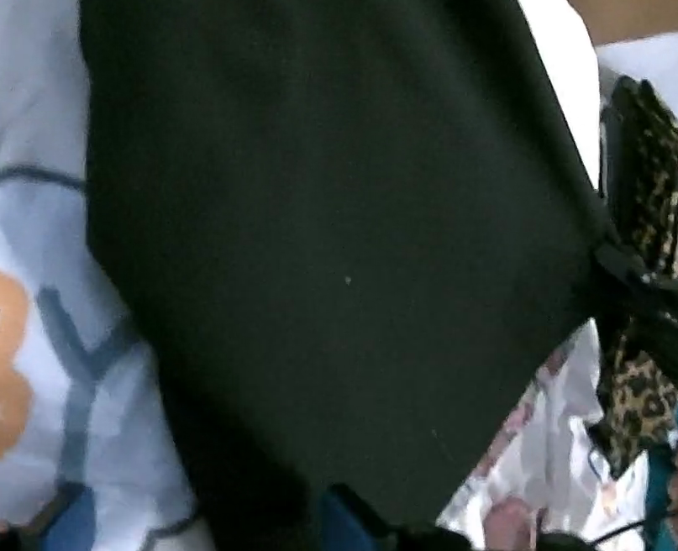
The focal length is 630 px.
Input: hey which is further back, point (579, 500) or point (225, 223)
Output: point (579, 500)
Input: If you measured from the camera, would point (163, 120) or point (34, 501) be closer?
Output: point (34, 501)
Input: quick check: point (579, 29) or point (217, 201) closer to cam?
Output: point (217, 201)
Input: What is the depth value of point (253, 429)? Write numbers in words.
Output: sixteen centimetres
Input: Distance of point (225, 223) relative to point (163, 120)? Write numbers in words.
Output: three centimetres
